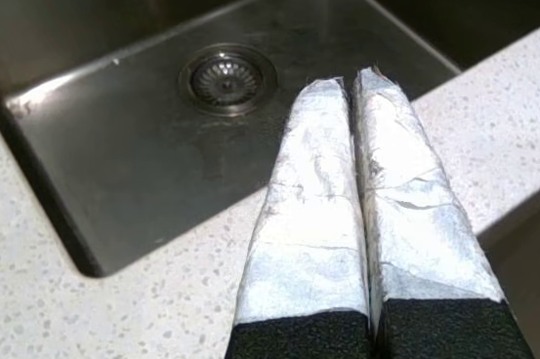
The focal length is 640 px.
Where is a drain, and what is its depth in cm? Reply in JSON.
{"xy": [227, 82], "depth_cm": 74.4}
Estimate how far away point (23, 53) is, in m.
0.677
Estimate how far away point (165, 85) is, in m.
0.736
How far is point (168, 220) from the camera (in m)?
0.624
